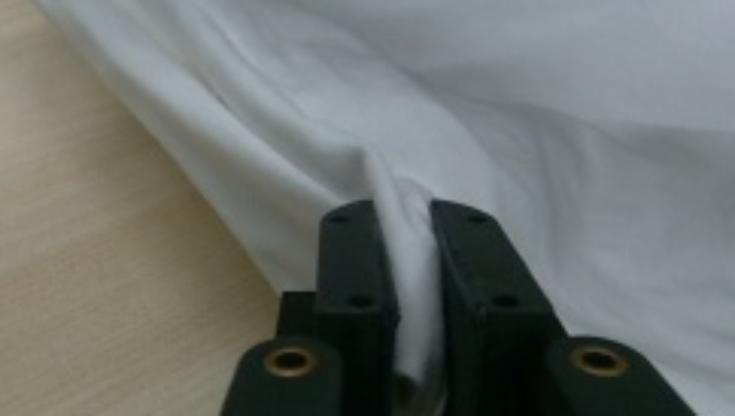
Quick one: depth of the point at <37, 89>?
I'd say 192 mm.
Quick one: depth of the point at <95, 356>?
I'd say 141 mm.
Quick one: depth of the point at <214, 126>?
I'd say 148 mm.
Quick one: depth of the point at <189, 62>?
I'd say 160 mm.
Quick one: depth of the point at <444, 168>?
I'd say 168 mm.
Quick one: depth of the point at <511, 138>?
I'd say 187 mm.
